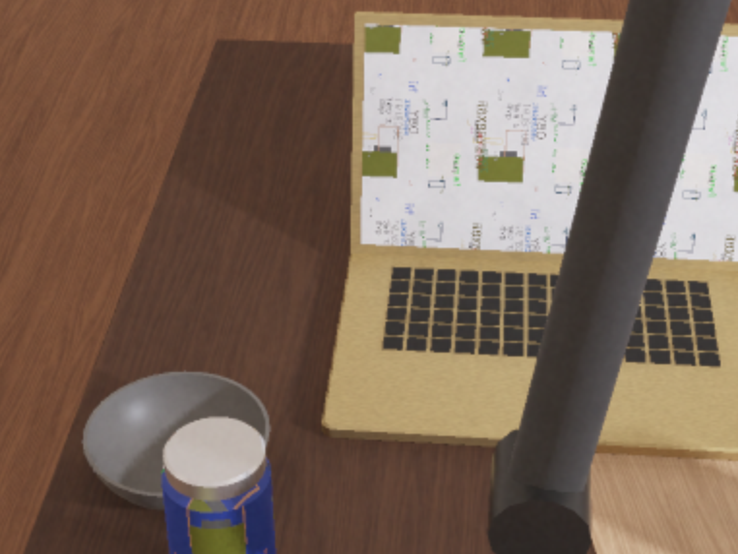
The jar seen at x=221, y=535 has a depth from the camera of 0.90 m.
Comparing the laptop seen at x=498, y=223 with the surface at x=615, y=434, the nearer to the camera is the surface at x=615, y=434.
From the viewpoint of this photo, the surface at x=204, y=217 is 1.37 m away.
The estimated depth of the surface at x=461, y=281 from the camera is 1.27 m.
